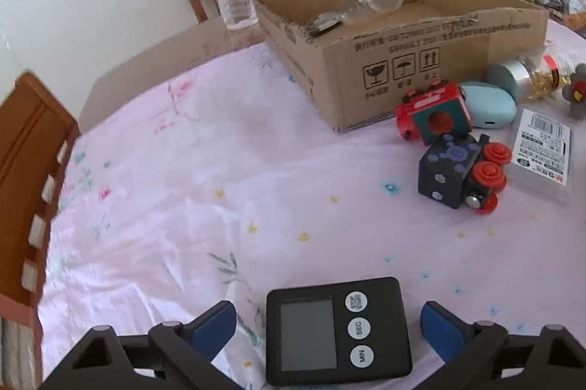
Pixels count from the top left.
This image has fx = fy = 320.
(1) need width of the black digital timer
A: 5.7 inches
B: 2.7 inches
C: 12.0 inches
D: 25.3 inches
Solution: B: 2.7 inches
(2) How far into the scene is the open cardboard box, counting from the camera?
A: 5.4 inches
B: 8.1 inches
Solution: B: 8.1 inches
